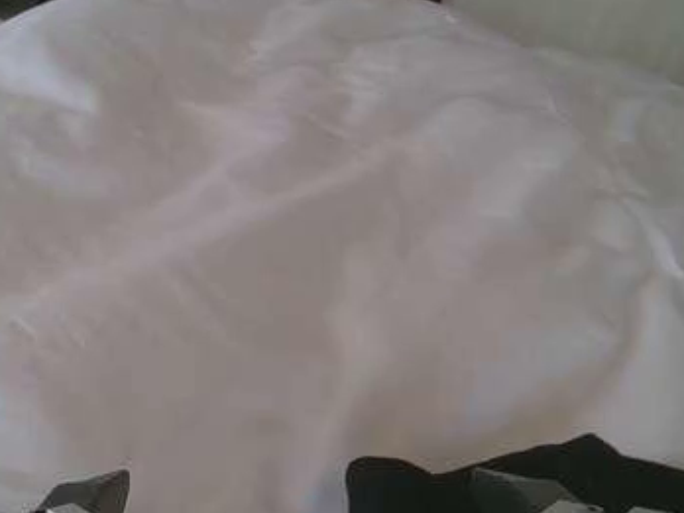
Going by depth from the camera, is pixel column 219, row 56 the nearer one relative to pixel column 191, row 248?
no
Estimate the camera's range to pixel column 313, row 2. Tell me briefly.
I'd say 992mm.
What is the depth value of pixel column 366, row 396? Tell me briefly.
The camera is 303mm from pixel column 366, row 396.
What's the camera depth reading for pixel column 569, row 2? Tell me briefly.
It's roughly 3193mm from the lens.
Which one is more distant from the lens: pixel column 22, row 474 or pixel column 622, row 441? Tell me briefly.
Looks like pixel column 622, row 441.
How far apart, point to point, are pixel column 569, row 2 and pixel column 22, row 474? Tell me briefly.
Close to 3310mm.
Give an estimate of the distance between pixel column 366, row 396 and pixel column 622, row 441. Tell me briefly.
approx 109mm
